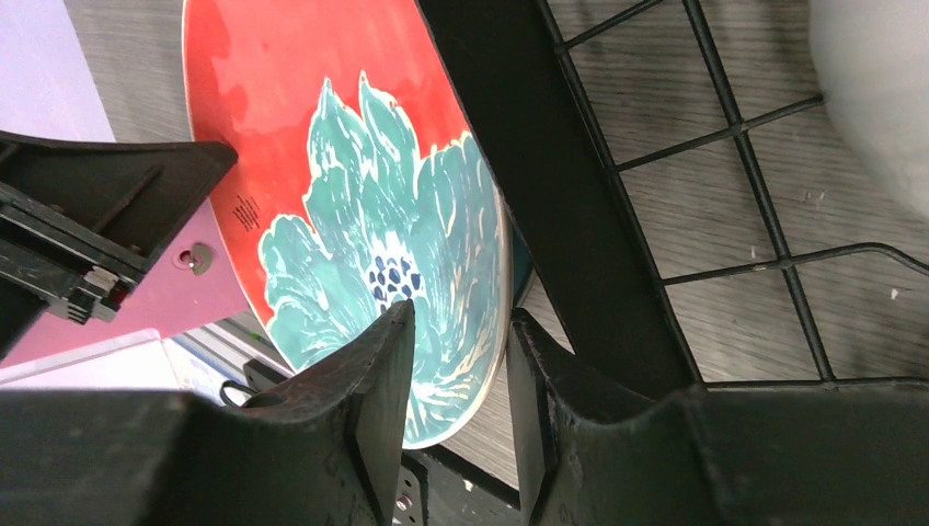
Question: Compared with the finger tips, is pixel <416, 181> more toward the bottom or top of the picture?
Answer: top

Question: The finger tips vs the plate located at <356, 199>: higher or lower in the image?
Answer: lower

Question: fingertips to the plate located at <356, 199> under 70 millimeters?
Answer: no

